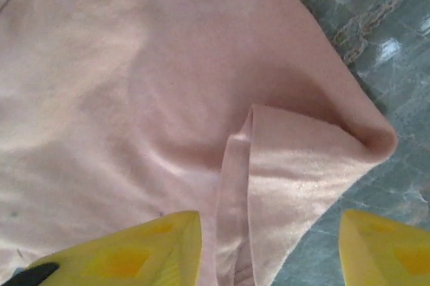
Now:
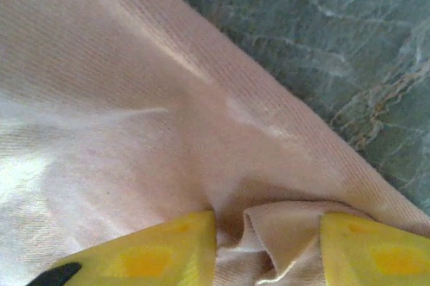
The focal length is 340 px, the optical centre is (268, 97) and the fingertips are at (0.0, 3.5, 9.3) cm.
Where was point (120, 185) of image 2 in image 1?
[182, 77]
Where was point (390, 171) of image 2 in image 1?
[371, 82]
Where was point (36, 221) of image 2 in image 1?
[119, 104]
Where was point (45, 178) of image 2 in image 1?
[134, 66]
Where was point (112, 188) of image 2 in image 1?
[176, 80]
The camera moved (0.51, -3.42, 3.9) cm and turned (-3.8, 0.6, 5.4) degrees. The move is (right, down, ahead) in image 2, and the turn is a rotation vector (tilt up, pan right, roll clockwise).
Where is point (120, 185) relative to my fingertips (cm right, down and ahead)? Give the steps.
Same point in image 1: (182, 77)
Lens distortion: small
With the camera's turn undone = (182, 77) rotated by (3.8, -0.6, -5.4) degrees = (175, 63)
Parallax in y = 63 - 185 = -122 px
Pixels from centre = 63 - 97 = -34 px
Depth = (focal length * move down - pixels from centre * move ahead) / parallax = (340 * (-3.42) - (-34) * 3.9) / (-122) = (-1162.8 - (-132.6)) / (-122) = -1030.2 / (-122) = 8.4 cm
Right of the camera = (x - centre x) * depth / focal length = (120 - 268) * 8.4 / 340 = -3.7 cm
Down from the camera = (y - centre y) * depth / focal length = (185 - 97) * 8.4 / 340 = 2.2 cm
Offset = (right, down, depth) - fingertips = (-3.7, 2.2, 8.4) - (0.0, 3.5, 9.3) = (-3.7, -1.3, -0.9) cm
Would the fingertips close on that exact spot? maybe
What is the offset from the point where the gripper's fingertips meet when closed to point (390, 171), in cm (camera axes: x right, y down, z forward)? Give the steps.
Same point in image 1: (371, 82)
Lens distortion: small
With the camera's turn undone = (371, 82) rotated by (3.8, -0.6, -5.4) degrees = (365, 50)
Parallax in y = 50 - 171 = -121 px
Pixels from centre = 50 - 97 = -47 px
Depth = (focal length * move down - pixels from centre * move ahead) / parallax = (340 * (-3.42) - (-47) * 3.9) / (-121) = (-1162.8 - (-183.3)) / (-121) = -979.5 / (-121) = 8.1 cm
Right of the camera = (x - centre x) * depth / focal length = (390 - 268) * 8.1 / 340 = 2.9 cm
Down from the camera = (y - centre y) * depth / focal length = (171 - 97) * 8.1 / 340 = 1.8 cm
Offset = (right, down, depth) - fingertips = (2.9, 1.8, 8.1) - (0.0, 3.5, 9.3) = (2.9, -1.7, -1.2) cm
Would the fingertips close on that exact spot? no
